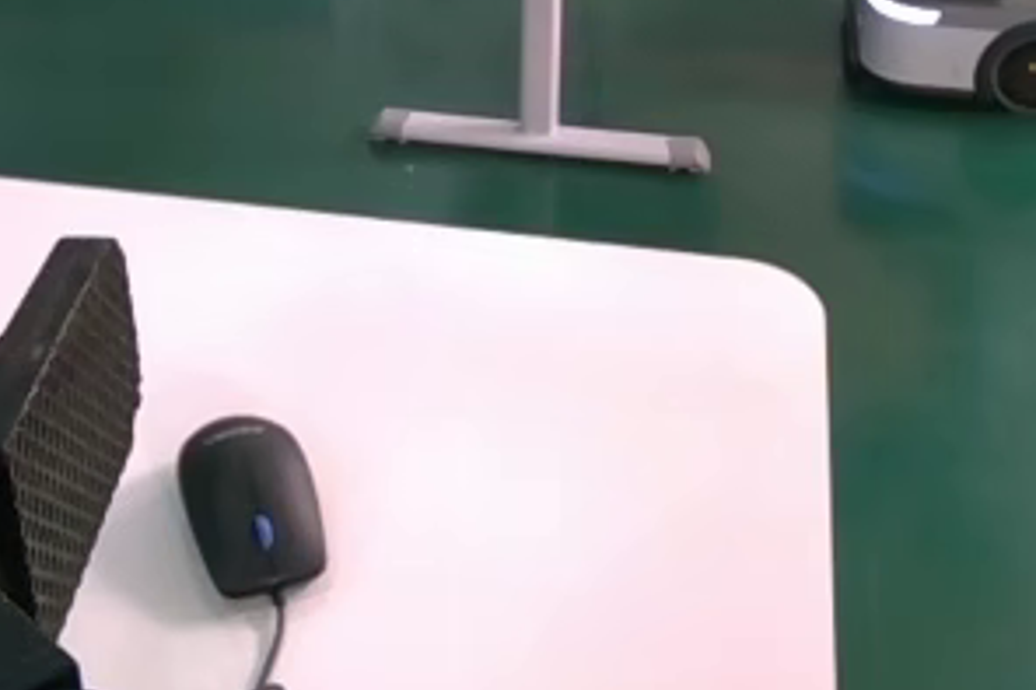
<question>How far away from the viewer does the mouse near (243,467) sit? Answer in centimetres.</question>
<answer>Its depth is about 63.2 cm.</answer>
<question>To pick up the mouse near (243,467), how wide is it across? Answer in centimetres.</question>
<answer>I'd say 5.3 cm.</answer>
